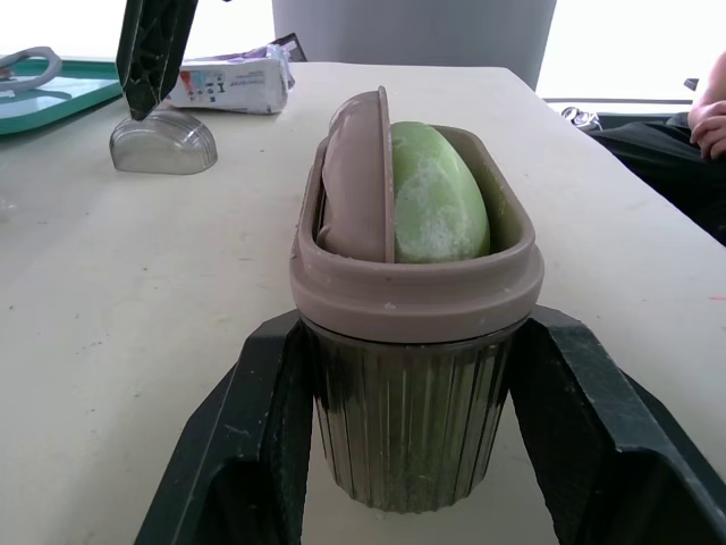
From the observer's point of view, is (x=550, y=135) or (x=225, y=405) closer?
(x=225, y=405)

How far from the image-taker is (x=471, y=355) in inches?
2.82

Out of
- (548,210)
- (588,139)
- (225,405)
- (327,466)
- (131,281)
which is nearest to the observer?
(225,405)

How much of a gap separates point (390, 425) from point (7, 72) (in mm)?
587

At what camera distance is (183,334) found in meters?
0.17

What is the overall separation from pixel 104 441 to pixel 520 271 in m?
0.13

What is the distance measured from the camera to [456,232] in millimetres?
75

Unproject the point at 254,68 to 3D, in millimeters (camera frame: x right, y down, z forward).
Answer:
(-95, -174, 372)

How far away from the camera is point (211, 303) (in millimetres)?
186

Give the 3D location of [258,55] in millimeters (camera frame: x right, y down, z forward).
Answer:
(-96, -192, 386)

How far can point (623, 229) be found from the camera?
242 mm

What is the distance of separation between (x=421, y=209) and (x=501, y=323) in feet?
0.07

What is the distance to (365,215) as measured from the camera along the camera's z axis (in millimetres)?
73

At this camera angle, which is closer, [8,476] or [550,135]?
[8,476]

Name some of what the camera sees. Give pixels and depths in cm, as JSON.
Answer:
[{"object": "green soap bar", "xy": [437, 206], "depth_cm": 7.6}, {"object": "brown inner tray", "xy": [354, 183], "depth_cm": 7.6}]

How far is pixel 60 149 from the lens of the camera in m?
0.33

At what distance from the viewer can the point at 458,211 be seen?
0.08 metres

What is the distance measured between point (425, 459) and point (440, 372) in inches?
0.97
